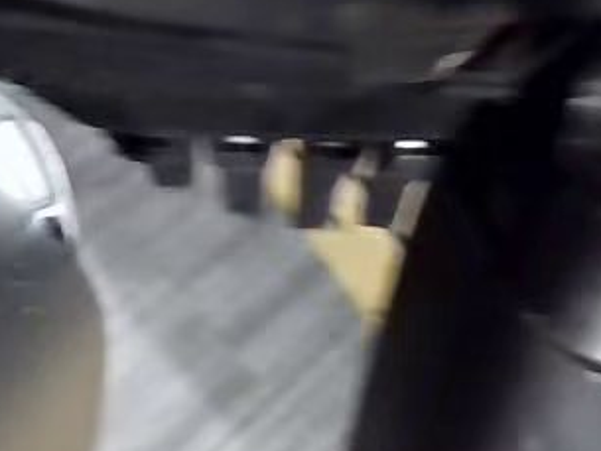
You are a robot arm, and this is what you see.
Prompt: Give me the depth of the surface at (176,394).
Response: approx. 78.9 cm

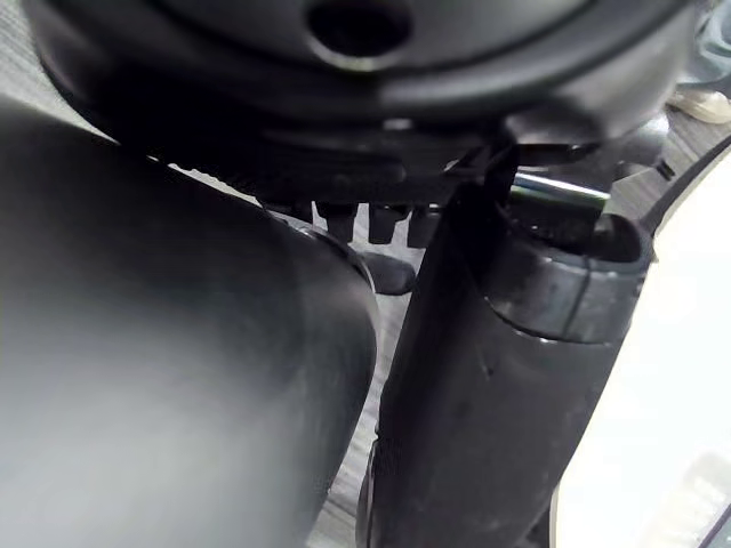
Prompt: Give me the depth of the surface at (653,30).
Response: approx. 3.8 cm

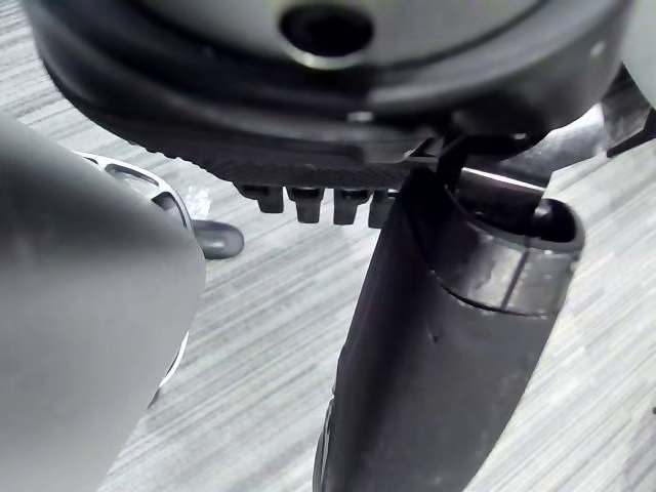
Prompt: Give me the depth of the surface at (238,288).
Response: approx. 60.5 cm

